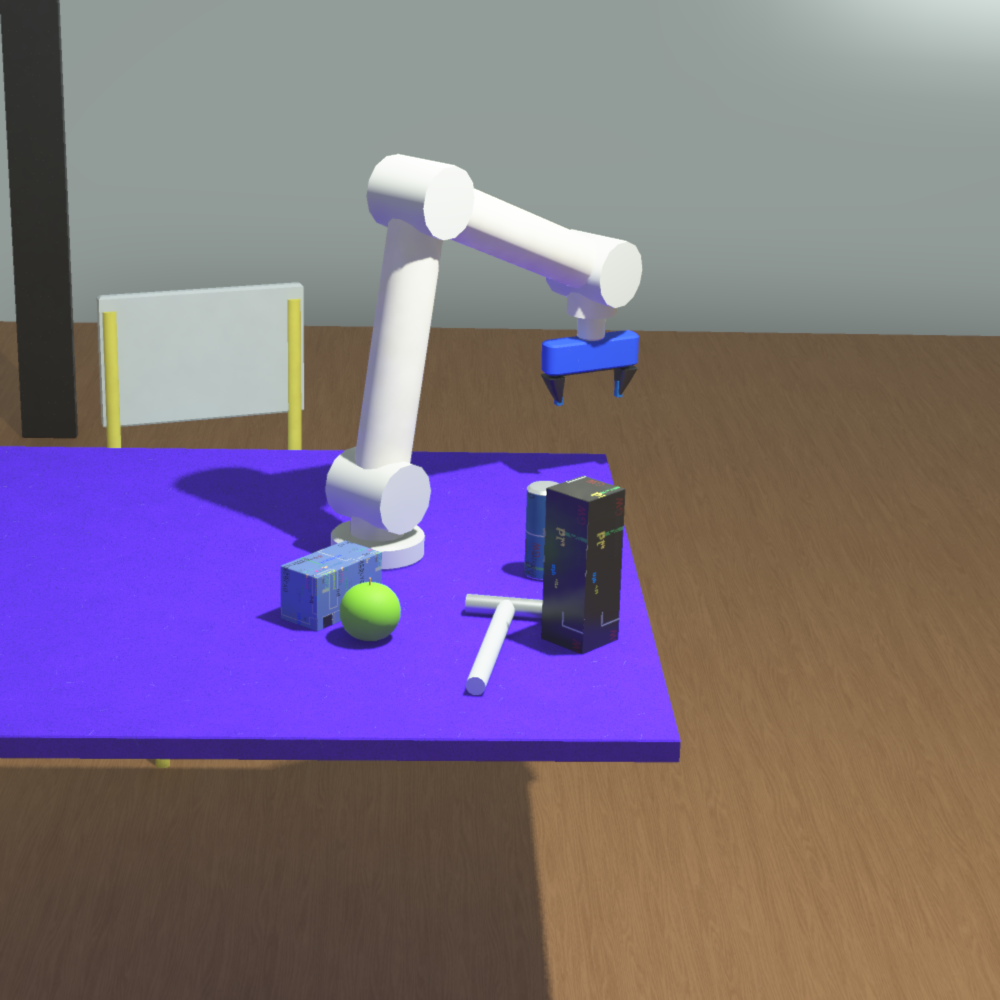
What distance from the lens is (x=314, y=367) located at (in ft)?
22.58

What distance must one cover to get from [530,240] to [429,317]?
0.730 feet

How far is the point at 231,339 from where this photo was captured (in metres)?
4.40

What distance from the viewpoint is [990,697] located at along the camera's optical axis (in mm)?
4626

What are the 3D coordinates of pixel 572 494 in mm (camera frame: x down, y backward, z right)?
(-7, -2743, 92)

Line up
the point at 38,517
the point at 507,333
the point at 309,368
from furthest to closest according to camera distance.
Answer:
the point at 507,333 → the point at 309,368 → the point at 38,517

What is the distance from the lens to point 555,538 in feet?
9.11

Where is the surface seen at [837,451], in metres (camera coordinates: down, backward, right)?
(-0.140, -6.202, 0.971)

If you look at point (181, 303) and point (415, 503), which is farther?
point (181, 303)

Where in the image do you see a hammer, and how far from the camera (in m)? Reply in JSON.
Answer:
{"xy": [495, 631], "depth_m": 2.792}

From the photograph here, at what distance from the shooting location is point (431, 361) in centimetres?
698.0

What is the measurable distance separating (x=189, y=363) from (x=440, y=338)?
2910 millimetres

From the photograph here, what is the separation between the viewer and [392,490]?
301.8 centimetres

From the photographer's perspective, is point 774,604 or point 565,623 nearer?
point 565,623

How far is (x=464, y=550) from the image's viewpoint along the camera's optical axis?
3136 mm

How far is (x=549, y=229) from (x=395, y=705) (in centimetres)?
86.9

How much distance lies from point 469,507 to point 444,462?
21.8 centimetres

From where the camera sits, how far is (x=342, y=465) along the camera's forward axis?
306.4cm
